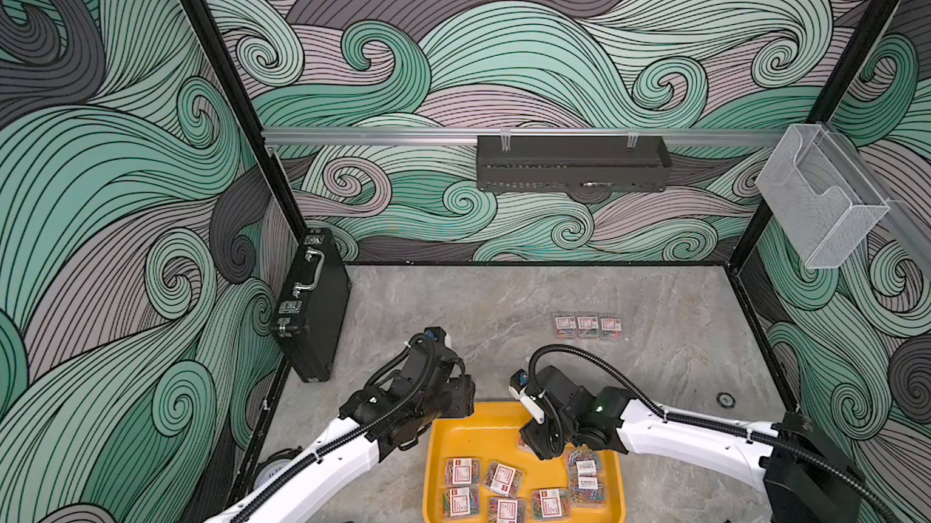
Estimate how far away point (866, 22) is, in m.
0.795
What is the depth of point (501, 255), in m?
1.254
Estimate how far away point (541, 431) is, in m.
0.744
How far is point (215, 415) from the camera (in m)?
0.854
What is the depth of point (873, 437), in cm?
82.0
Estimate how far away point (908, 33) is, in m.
0.746
